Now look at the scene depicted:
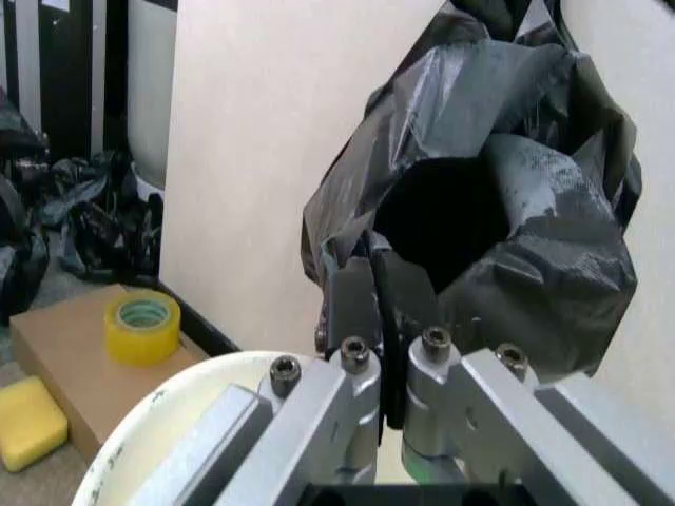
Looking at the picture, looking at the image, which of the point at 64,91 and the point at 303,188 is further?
the point at 64,91

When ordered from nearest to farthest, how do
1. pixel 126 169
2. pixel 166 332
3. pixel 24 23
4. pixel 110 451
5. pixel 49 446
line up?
pixel 110 451
pixel 49 446
pixel 166 332
pixel 24 23
pixel 126 169

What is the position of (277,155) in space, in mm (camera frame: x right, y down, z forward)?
(-93, -125, 586)

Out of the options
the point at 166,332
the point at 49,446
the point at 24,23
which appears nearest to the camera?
the point at 49,446

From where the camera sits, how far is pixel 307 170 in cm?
55.9

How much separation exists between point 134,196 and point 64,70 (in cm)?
30.0

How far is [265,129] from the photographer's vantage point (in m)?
0.593

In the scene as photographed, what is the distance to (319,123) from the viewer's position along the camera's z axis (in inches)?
21.22

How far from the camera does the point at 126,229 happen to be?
0.899 metres

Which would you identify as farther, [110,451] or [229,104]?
[229,104]

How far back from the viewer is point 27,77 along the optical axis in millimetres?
863

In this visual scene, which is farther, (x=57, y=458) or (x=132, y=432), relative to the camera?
(x=57, y=458)

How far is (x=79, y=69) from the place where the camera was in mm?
940

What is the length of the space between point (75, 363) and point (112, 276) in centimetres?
31.1

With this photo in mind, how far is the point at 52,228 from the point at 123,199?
194 mm

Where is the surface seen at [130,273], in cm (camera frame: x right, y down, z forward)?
(-50.0, 3.9, 84.4)

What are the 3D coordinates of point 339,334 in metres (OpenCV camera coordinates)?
(0.002, 0.017, 0.097)

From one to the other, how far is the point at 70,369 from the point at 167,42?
709 mm

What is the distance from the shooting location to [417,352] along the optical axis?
0.091 meters

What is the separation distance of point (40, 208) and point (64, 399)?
59.1 centimetres

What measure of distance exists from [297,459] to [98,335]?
0.678 meters

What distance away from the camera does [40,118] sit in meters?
0.906

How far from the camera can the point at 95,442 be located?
46.9 centimetres
